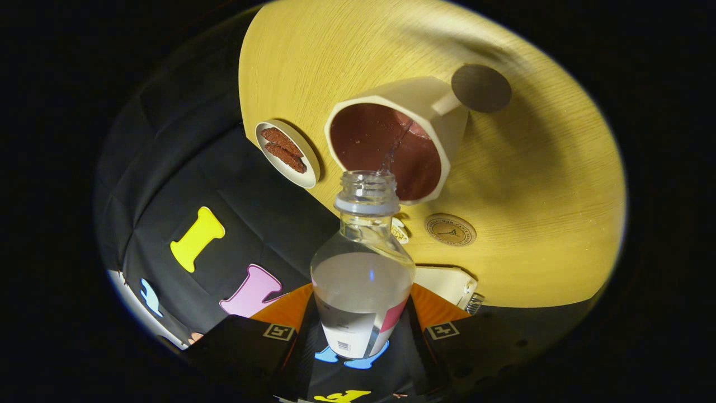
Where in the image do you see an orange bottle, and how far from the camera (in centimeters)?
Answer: There isn't an orange bottle in this view.
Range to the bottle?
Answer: About 7.9 centimeters
